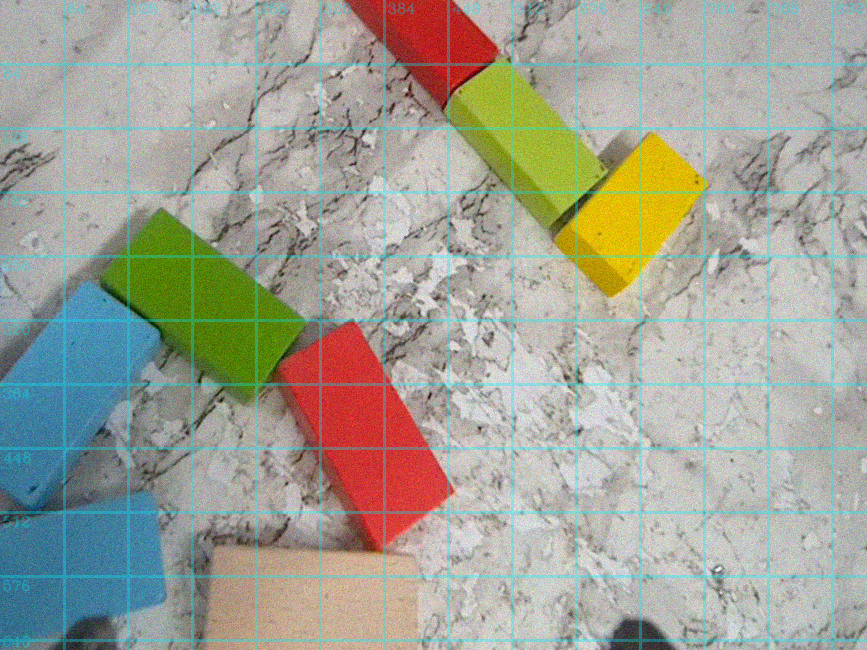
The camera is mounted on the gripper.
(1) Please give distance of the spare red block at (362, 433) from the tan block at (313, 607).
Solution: ~4.7 cm
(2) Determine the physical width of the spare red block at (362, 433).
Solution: It's about 3.1 cm across.
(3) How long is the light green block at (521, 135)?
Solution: 6.0 cm, roughly.
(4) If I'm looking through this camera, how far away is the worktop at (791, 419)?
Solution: Approximately 28.6 cm.
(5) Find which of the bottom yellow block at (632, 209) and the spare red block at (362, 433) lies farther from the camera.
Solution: Probably the bottom yellow block.
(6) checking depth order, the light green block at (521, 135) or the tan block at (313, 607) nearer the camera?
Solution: I'd say the tan block.
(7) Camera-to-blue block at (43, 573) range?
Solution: That's 20.3 cm.
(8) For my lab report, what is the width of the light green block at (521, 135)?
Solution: 3.3 cm, roughly.
